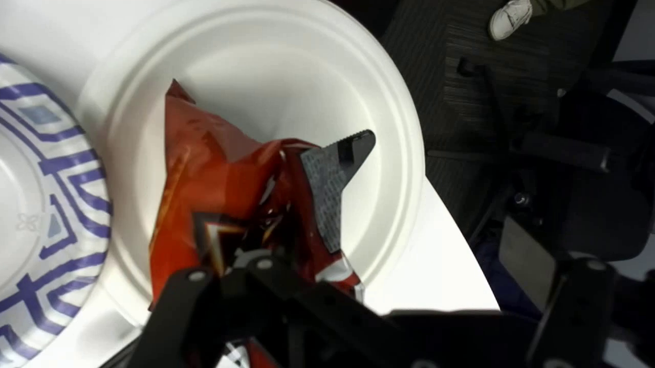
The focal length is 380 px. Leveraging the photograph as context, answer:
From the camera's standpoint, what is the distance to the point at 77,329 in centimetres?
19.8

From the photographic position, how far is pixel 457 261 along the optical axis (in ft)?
1.118

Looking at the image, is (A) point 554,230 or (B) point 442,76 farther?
(B) point 442,76

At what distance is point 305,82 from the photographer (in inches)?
9.63

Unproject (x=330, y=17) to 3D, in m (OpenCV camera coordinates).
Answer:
(0.000, -0.104, 0.232)

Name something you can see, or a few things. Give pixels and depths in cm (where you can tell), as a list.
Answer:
- shiny knife (327, 199)
- plate (286, 97): 24.0 cm
- patterned bowl (66, 168): 17.3 cm
- bag (204, 184): 14.3 cm

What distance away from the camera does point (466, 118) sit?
133.9 centimetres

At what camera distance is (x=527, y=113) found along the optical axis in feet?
4.741

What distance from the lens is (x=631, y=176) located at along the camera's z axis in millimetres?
983

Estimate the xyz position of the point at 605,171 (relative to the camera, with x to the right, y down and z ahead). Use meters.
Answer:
(0.587, -0.028, 0.802)

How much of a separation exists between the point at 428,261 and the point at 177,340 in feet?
0.883

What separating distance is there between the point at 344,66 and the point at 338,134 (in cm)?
4.6

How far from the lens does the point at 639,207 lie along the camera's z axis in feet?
3.487

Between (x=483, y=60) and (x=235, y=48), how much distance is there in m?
1.337

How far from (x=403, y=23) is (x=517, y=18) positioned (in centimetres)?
43.0

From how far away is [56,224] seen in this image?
181 millimetres

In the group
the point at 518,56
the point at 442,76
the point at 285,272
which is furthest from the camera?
the point at 518,56

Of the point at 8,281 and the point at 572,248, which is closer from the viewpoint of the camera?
the point at 8,281
